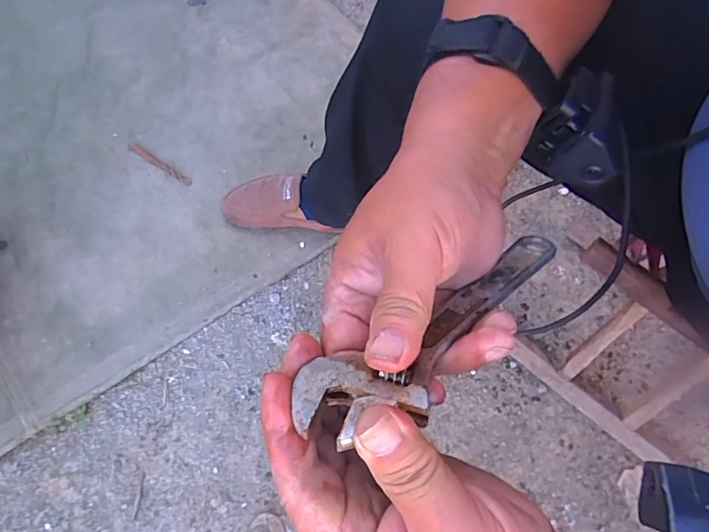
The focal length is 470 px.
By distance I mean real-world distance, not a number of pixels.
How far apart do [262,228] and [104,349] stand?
0.959 feet

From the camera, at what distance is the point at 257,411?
673 mm

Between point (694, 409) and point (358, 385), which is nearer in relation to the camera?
point (358, 385)

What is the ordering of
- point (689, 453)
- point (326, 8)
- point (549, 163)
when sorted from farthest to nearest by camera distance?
point (326, 8)
point (689, 453)
point (549, 163)

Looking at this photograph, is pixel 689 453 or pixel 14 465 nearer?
pixel 14 465

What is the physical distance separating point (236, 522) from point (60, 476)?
245 mm

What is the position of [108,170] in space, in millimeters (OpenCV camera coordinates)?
(-415, -162, 771)

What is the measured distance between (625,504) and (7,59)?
1.237 metres

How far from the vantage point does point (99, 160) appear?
30.58 inches

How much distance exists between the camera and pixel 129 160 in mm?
781

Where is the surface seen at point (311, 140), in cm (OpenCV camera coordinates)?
(-7.8, -22.1, 82.5)

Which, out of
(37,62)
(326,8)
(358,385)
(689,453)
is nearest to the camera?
(358,385)

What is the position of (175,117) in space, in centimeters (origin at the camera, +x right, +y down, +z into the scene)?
(-32.3, -26.7, 83.0)

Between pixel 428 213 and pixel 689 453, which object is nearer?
pixel 428 213

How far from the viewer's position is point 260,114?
83.7 centimetres

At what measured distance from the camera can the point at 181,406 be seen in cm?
66.2

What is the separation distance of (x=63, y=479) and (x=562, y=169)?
697 millimetres

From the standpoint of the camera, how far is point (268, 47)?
89.4 cm

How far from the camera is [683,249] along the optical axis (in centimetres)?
44.4

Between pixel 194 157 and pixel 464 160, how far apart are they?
675 mm

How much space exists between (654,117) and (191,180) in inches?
25.40

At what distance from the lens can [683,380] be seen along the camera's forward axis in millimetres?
646

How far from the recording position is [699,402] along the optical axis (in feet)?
2.432
